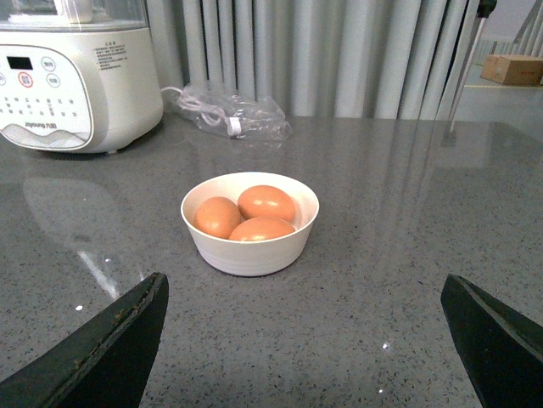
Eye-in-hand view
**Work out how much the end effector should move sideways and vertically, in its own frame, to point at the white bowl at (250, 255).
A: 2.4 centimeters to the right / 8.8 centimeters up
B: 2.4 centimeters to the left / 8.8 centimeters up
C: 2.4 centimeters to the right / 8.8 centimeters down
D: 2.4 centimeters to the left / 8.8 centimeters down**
D

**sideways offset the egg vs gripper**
1.4 centimeters to the left

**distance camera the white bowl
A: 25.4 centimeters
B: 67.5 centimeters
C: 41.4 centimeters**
A

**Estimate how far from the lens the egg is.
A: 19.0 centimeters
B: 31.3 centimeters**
B

